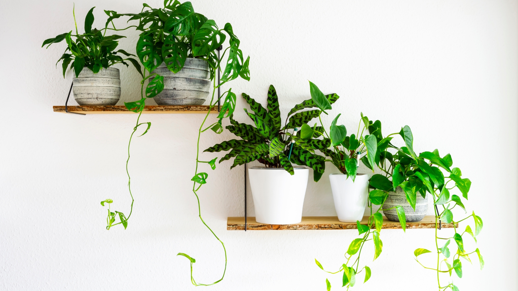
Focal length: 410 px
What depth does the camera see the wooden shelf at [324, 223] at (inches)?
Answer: 49.6 in
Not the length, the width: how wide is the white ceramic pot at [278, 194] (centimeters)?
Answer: 17.4 cm
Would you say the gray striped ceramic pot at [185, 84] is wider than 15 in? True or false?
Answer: false
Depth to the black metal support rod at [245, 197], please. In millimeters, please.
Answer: 1300 mm
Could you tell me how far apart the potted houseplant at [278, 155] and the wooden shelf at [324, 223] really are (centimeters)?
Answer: 26.6 cm
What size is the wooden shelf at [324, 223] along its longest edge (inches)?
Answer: 27.7 in
